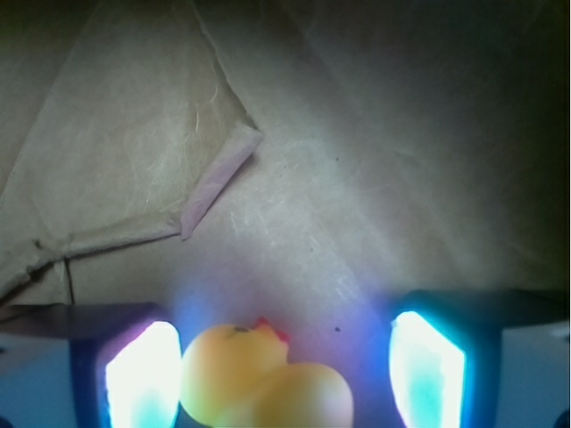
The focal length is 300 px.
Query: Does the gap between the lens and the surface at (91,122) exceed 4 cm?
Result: yep
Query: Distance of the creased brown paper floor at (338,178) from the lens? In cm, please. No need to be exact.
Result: The depth is 6 cm.
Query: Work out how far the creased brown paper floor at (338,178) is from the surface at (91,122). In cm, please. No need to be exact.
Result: Around 5 cm.
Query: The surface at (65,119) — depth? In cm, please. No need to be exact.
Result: Approximately 6 cm.
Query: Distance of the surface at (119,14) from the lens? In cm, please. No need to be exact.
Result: Its depth is about 6 cm.
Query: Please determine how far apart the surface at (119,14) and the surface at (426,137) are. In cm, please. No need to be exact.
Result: That's roughly 8 cm.
